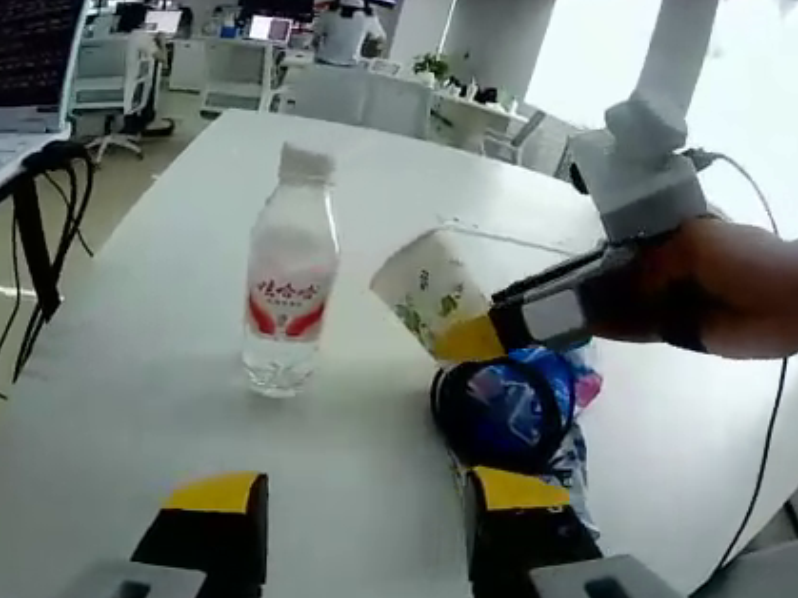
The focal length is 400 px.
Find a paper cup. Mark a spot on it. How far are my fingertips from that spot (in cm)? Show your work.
Where the fingertips would meet: at (359, 453), depth ≈ 12.4 cm
Paper cup: at (425, 284), depth ≈ 25.1 cm
Ahead = object depth − fingertip depth = 25.1 − 12.4 = 12.7 cm
Right of the fingertips ≈ 3.9 cm
Down from the fingertips ≈ -5.9 cm
Total distance = √(ahead² + right² + down²) = √(12.7² + 3.9² + (-5.9)²) = 14.5 cm
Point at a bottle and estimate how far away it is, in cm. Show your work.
Pixel: (294, 246)
Edges: (247, 266), (334, 277)
Span in the image = √((334 − 247)² + (277 − 266)²) = 88 px
Real span ≈ 5.0 cm
Distance from the camera = focal length × real span ÷ span in the image = 400 × 5.0 ÷ 88 = 22.7 cm
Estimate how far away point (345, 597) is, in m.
0.18
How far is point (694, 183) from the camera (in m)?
0.15
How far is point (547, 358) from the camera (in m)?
0.34
